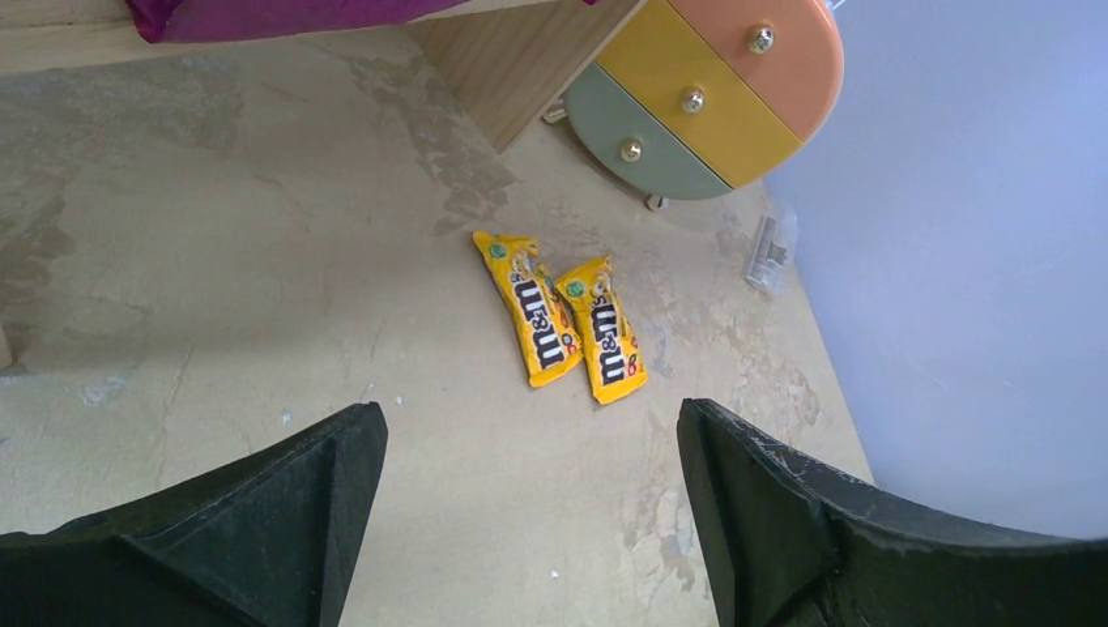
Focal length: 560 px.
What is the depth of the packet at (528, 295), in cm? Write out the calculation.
Actual size: about 12.3 cm
Edges: (505, 236), (560, 375)
Apparent size = sqrt((560 - 505)^2 + (375 - 236)^2) = 149 px
Depth = focal length * actual size / apparent size = 560 * 12.3 / 149 = 46.2 cm
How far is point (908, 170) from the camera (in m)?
0.72
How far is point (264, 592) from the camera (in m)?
0.09
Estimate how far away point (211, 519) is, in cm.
7.5
